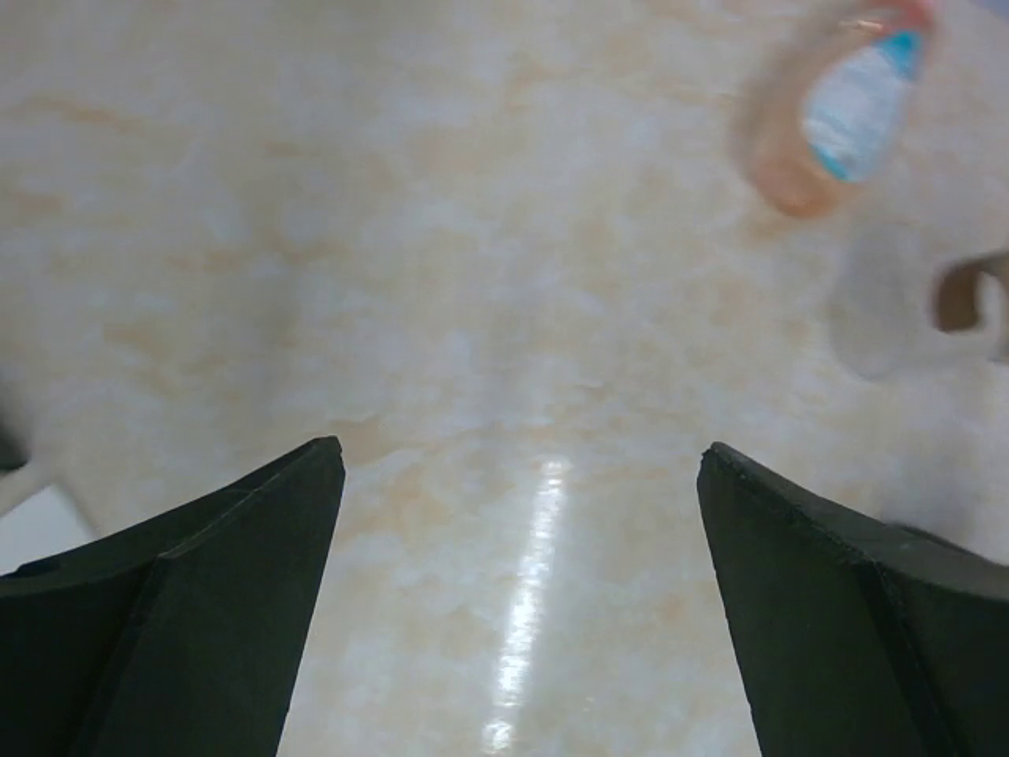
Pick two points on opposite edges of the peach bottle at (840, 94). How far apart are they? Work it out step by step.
Actual size ≈ 8.2 cm
Endpoints: (797, 62), (894, 135)
Size in the image = sqrt((894 - 797)^2 + (135 - 62)^2) = 121 px
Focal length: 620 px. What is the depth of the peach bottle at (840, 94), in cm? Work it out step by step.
Depth = focal length * actual size / size in the image = 620 * 8.2 / 121 = 42.0 cm
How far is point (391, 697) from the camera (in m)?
0.355
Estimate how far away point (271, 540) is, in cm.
10.9
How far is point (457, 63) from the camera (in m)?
0.376
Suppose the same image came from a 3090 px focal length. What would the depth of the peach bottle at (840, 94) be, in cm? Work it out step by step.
Depth = focal length * actual size / size in the image = 3090 * 8.2 / 121 = 209.4 cm
